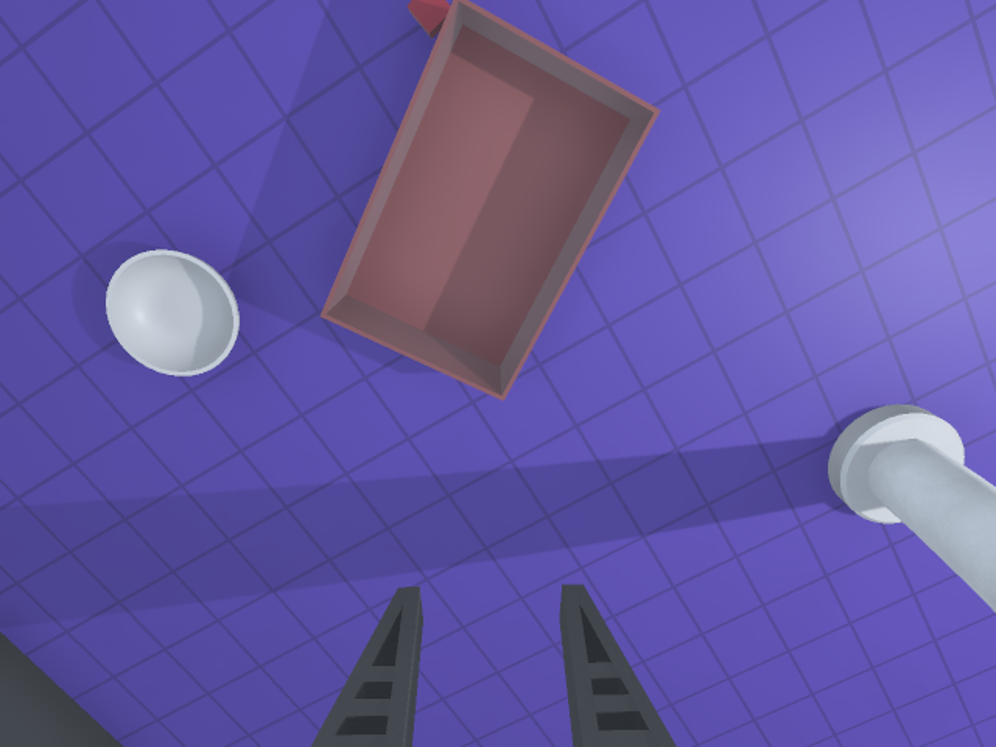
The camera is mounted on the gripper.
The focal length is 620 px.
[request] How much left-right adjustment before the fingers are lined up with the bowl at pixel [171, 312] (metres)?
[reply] 0.213m to the left
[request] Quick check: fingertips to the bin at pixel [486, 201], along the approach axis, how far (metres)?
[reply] 0.308m
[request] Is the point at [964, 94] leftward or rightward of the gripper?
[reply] right
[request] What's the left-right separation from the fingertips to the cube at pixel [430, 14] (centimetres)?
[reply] 3.1cm to the left
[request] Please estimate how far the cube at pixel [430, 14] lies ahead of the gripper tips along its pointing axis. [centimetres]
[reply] 32.0cm
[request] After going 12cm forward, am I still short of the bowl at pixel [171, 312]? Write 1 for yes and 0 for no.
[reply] 1
